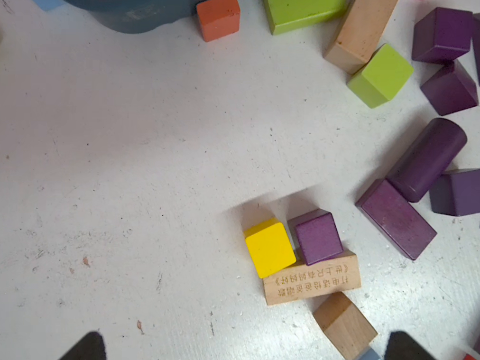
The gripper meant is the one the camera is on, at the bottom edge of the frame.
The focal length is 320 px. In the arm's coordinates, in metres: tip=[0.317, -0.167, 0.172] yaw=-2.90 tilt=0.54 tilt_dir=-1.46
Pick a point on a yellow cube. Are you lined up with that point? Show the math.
Yellow cube: pixel (270, 248)
Spot straight below the gripper: (230, 254)
Gap right in the image ~ 0.027 m
Gap up in the image ~ 0.009 m
Image right, in the arm's axes = (cos(yaw), sin(yaw)) = (cos(-2.90), sin(-2.90)) = (-0.971, -0.239)
Image up, in the arm's axes = (-sin(yaw), cos(yaw)) = (0.239, -0.971)
Move = gap right * image right + gap up * image up = 0.027 * (-0.971, -0.239) + 0.009 * (0.239, -0.971) = (-0.024, -0.015) m
Goal = tip + move = (0.317, -0.167) + (-0.024, -0.015) = (0.293, -0.182) m
Length of the move = sqrt((-0.024)**2 + (-0.015)**2) = 0.028 m
Lined up (within 0.02 m)? 0.028 >= 0.02, so no
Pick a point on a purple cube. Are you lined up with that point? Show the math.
Purple cube: pixel (318, 237)
Spot straight below the gripper: (230, 254)
Gap right in the image ~ 0.061 m
Gap up in the image ~ 0.015 m
Image right, in the arm's axes = (cos(yaw), sin(yaw)) = (cos(-2.90), sin(-2.90)) = (-0.971, -0.239)
Image up, in the arm's axes = (-sin(yaw), cos(yaw)) = (0.239, -0.971)
Move = gap right * image right + gap up * image up = 0.061 * (-0.971, -0.239) + 0.015 * (0.239, -0.971) = (-0.056, -0.029) m
Goal = tip + move = (0.317, -0.167) + (-0.056, -0.029) = (0.261, -0.196) m
Length of the move = sqrt((-0.056)**2 + (-0.029)**2) = 0.063 m
Lined up (within 0.02 m)? 0.063 >= 0.02, so no
